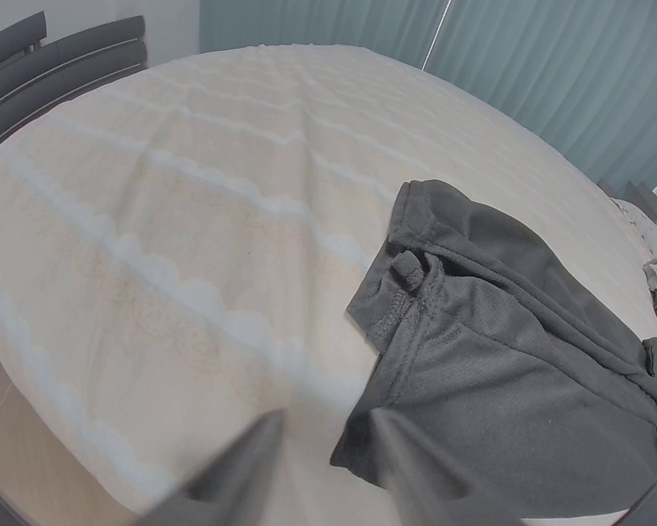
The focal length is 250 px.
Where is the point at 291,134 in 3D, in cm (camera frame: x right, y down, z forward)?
(-3.3, -11.8, 21.1)

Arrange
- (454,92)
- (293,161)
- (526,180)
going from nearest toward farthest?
(293,161), (526,180), (454,92)

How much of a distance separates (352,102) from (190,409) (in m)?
0.39

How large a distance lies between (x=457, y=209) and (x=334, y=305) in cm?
13.3

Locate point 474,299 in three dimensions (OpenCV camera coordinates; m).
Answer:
(0.098, 0.022, 0.148)

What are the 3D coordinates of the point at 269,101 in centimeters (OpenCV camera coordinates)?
(-7.1, -20.0, 27.1)

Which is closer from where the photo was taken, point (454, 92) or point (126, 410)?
point (126, 410)

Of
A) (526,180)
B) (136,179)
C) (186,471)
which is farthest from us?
(526,180)

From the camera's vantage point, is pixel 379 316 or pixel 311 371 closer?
pixel 311 371

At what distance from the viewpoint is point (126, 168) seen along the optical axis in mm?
145

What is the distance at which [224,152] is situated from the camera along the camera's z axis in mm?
180

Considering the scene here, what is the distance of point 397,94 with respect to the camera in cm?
42.9

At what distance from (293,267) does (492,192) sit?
265 mm

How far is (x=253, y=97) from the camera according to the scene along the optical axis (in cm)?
27.4

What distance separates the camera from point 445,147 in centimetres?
30.0

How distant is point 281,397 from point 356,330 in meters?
0.05

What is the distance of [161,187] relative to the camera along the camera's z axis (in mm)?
141

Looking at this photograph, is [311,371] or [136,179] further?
[136,179]

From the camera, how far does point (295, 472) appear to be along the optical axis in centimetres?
7.2

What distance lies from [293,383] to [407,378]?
6.4 cm

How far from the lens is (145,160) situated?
155 mm

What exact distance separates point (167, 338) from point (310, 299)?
6.7cm

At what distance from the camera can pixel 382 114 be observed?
317 millimetres
